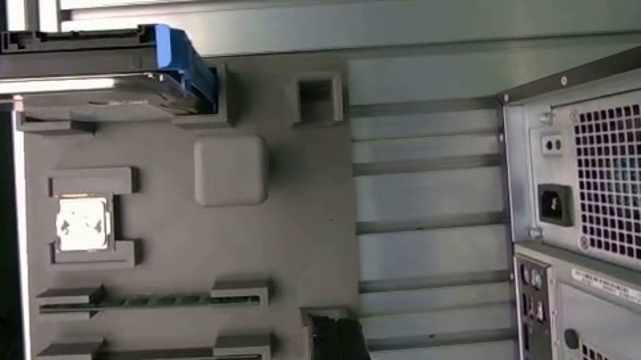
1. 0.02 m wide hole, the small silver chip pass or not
no
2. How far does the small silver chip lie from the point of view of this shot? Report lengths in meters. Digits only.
0.332
